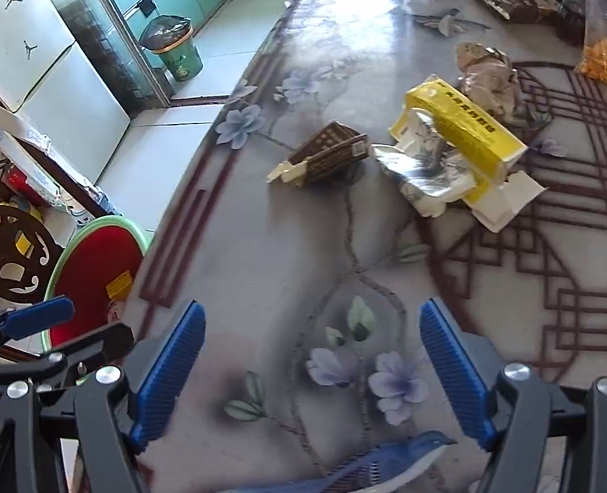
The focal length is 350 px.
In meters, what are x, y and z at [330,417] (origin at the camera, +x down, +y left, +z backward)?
(0.122, -0.018, -0.225)

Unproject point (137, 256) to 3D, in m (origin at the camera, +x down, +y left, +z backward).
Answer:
(0.021, 0.268, -0.517)

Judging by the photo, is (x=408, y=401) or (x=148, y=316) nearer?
(x=408, y=401)

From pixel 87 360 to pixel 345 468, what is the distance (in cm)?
17.9

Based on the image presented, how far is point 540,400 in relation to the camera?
6.3cm

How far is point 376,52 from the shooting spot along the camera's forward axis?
1.265 feet

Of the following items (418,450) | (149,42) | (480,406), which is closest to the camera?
(480,406)

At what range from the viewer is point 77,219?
2.114 ft

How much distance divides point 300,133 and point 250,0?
2.540 meters

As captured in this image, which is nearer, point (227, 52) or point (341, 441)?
point (341, 441)

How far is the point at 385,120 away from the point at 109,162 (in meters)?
1.715

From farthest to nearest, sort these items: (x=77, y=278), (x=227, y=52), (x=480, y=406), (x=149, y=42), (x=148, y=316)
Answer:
(x=227, y=52), (x=149, y=42), (x=77, y=278), (x=148, y=316), (x=480, y=406)

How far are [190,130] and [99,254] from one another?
1.200m

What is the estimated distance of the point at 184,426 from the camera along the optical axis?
0.241 metres

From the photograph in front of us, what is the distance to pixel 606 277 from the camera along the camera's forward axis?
209 millimetres

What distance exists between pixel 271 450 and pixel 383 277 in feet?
0.514

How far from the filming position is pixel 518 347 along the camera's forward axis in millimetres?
212

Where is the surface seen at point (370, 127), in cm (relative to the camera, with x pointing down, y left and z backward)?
(-11.9, -6.8, -33.0)

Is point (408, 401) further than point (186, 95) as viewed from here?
No

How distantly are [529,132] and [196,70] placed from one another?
1.924 metres

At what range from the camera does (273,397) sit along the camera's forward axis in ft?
0.786

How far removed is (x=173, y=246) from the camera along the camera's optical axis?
12.53 inches

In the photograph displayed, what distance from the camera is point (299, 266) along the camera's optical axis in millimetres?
281
